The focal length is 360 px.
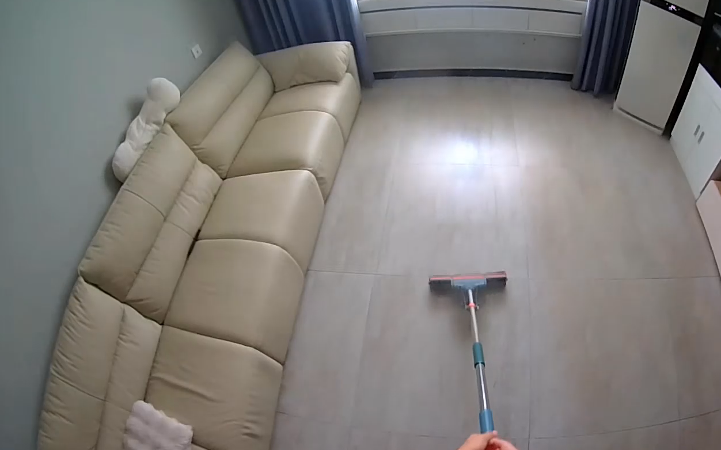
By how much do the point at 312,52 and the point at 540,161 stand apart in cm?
174.8

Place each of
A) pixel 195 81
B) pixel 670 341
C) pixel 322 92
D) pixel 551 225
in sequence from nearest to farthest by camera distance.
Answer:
pixel 670 341 < pixel 551 225 < pixel 195 81 < pixel 322 92

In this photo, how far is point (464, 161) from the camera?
2.23m

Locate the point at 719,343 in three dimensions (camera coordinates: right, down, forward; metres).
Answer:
(1.757, 0.611, 0.996)

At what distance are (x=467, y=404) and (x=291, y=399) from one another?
0.82 meters

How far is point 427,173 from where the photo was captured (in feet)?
7.40

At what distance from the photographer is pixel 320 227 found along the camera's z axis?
209.2 cm

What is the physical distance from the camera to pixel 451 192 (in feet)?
6.82

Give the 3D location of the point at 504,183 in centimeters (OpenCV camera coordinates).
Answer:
(87.3, -25.9, 203.7)

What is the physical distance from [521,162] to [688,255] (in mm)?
1235

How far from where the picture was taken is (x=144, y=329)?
59.56 inches

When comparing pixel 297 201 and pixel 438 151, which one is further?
pixel 438 151

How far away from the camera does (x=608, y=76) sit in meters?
2.18

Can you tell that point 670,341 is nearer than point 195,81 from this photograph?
Yes

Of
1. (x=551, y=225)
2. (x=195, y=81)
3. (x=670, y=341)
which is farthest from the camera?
(x=195, y=81)

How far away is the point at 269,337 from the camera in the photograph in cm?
158.4

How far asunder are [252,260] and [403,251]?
0.81 meters

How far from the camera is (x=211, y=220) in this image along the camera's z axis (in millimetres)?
1947

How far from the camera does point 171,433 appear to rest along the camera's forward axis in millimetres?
1142

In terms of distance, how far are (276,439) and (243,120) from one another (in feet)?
6.32

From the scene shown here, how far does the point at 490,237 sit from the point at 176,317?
5.738 ft

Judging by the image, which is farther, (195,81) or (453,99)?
(453,99)

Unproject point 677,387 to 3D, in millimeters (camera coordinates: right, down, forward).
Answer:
(1415, 765, 999)
